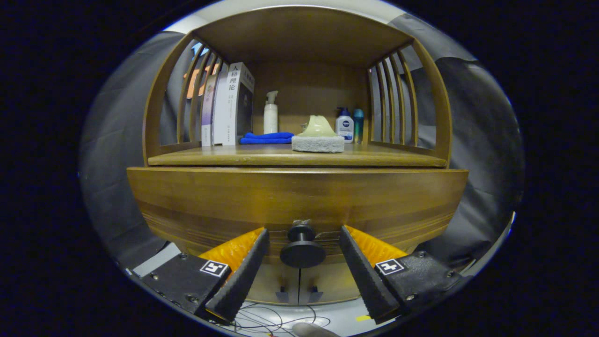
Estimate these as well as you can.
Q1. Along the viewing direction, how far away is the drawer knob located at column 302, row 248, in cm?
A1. Approximately 11.6 centimetres.

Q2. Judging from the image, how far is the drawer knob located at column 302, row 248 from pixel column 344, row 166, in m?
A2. 0.103 metres

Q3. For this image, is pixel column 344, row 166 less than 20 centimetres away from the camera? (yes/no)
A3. yes

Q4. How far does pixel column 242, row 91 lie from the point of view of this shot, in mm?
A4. Estimated at 341 millimetres.

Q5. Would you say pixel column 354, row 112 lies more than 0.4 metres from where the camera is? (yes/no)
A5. yes

